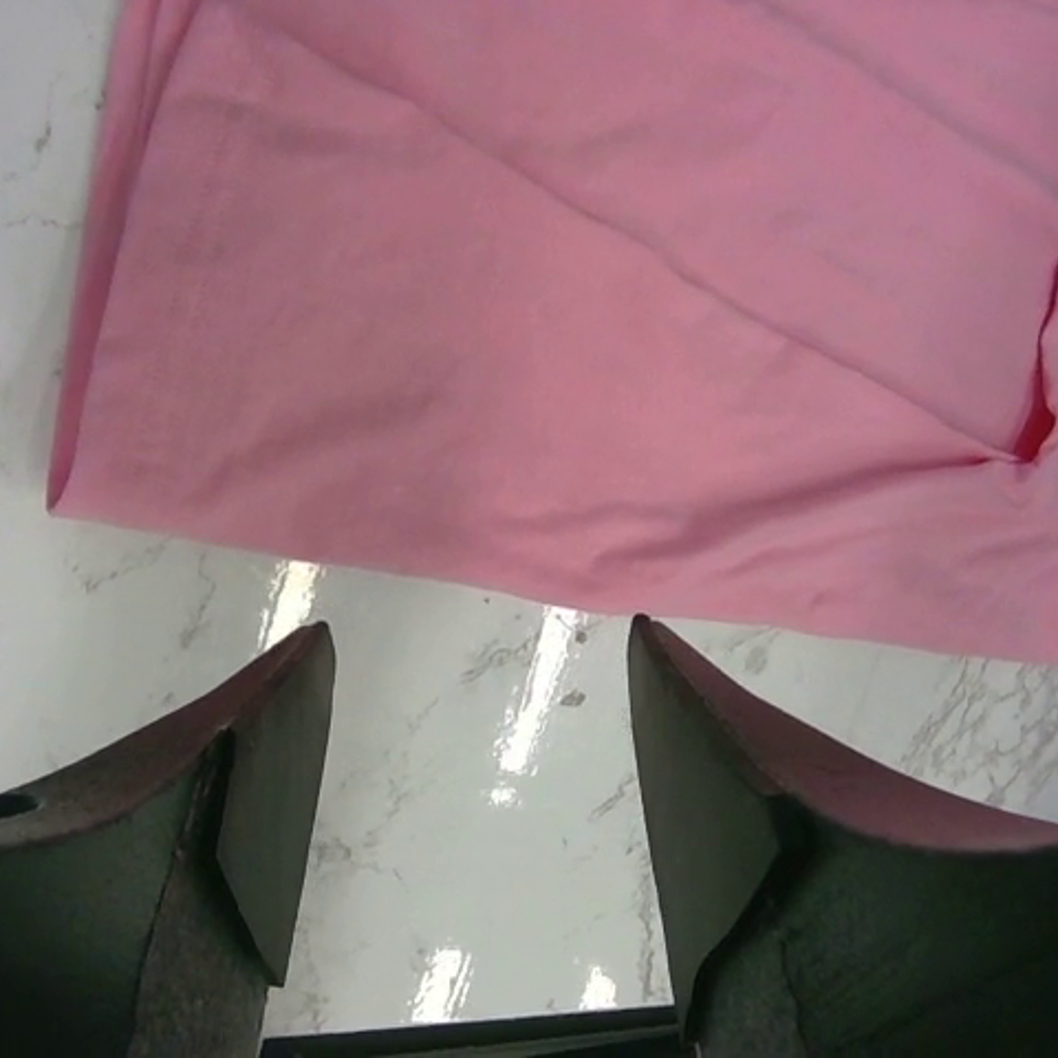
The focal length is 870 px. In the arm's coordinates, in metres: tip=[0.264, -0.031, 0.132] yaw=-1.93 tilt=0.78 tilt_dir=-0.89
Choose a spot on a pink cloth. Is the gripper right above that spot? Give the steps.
Pink cloth: at (666, 307)
Going straight down, the gripper lands at: (291, 512)
Offset right in the image ~ 0.136 m
Offset up in the image ~ 0.061 m
Image right, in the arm's axes = (cos(yaw), sin(yaw)) = (cos(-1.93), sin(-1.93)) = (-0.352, -0.936)
Image up, in the arm's axes = (-sin(yaw), cos(yaw)) = (0.936, -0.352)
Move = offset right * image right + offset up * image up = 0.136 * (-0.352, -0.936) + 0.061 * (0.936, -0.352) = (0.009, -0.149) m
Target = tip + move = (0.264, -0.031) + (0.009, -0.149) = (0.273, -0.180) m
Length of the move = sqrt(0.009**2 + (-0.149)**2) = 0.149 m
Lined up (within 0.02 m)? 0.149 >= 0.02, so no
